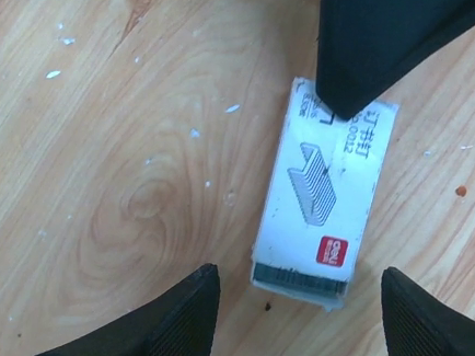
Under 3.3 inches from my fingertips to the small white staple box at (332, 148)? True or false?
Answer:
true
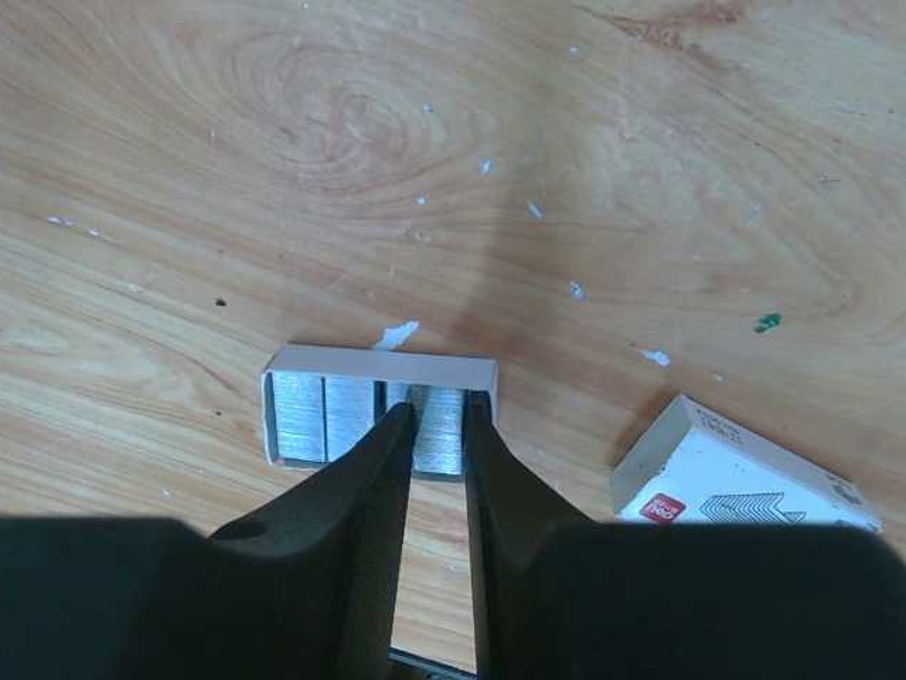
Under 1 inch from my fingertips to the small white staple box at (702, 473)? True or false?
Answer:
false
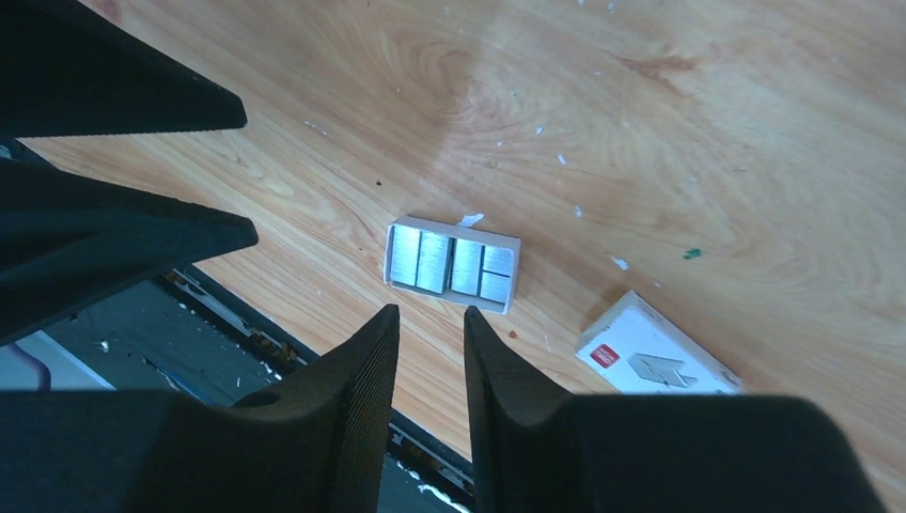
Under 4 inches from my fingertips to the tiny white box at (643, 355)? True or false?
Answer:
true
